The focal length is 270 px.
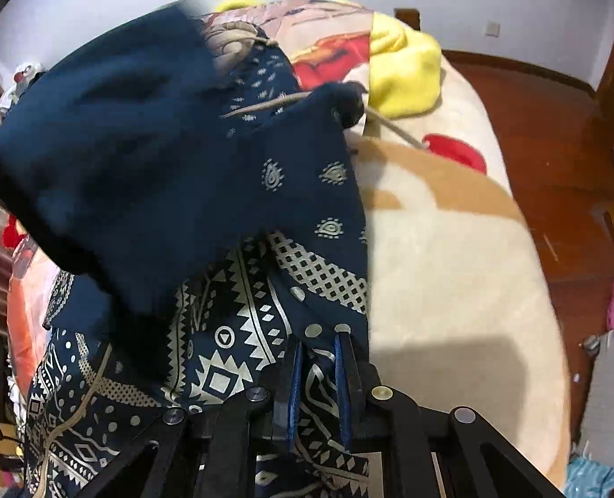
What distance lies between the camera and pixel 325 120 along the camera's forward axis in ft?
0.380

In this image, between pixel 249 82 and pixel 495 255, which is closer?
pixel 495 255

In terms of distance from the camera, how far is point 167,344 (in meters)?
0.132

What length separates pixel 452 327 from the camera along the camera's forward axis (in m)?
0.117

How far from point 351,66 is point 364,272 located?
253mm

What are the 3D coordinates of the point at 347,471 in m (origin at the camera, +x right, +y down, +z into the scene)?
(0.016, 0.091, 0.084)

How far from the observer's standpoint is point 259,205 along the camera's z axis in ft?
0.385

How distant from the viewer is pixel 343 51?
10.34 inches

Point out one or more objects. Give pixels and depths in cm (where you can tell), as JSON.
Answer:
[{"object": "loose drawstring", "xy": [270, 102]}, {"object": "patterned hem", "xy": [244, 338], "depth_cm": 11.8}]

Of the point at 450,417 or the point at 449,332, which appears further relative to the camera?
the point at 449,332

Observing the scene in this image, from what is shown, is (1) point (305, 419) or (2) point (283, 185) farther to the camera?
(2) point (283, 185)

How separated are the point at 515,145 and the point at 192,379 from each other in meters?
1.200

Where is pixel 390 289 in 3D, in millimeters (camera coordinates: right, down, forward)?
(41, 20, 128)

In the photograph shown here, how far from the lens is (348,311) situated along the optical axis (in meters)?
0.115

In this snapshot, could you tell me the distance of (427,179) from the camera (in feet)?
0.492

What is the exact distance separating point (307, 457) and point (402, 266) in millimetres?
100

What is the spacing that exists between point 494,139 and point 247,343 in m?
0.374

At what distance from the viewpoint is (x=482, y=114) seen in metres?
0.294
